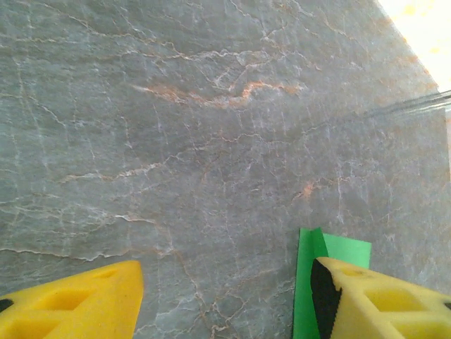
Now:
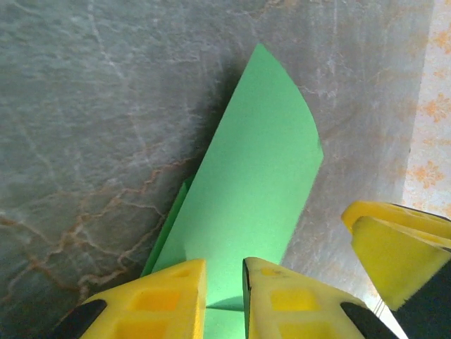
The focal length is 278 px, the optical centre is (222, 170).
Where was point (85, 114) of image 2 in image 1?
[221, 258]
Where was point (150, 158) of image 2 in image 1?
[240, 275]
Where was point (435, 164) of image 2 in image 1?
out of view
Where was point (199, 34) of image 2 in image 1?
[262, 221]
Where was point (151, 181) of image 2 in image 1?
[240, 286]
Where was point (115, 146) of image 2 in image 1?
[229, 270]
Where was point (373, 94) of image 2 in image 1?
[385, 230]
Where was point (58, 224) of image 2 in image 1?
[209, 300]
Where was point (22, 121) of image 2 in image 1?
[205, 261]
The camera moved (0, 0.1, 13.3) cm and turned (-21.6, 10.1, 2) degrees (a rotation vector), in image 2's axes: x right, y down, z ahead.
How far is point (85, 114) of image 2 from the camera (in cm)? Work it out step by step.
In image 1: (221, 258)
Lens distortion: small
Corrected for the turn = (221, 258) rotated by (21.6, -10.1, -2) degrees = (173, 151)
Shift in x = 173 - 85 = 88 px
Pixels from centre = 173 - 222 = -49 px
Depth = (focal length · move right - pixels from centre · move ahead) / shift = (278 · 0 - (-49) · 13.3) / 88 = (0 - (-651.7)) / 88 = 651.7 / 88 = 7.4 cm
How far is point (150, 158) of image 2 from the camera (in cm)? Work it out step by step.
In image 1: (240, 275)
Lens distortion: small
Corrected for the turn = (240, 275) rotated by (21.6, -10.1, -2) degrees = (192, 166)
Shift in x = 192 - 150 = 42 px
Pixels from centre = 192 - 222 = -30 px
Depth = (focal length · move right - pixels from centre · move ahead) / shift = (278 · 0 - (-30) · 13.3) / 42 = (0 - (-399)) / 42 = 399 / 42 = 9.5 cm
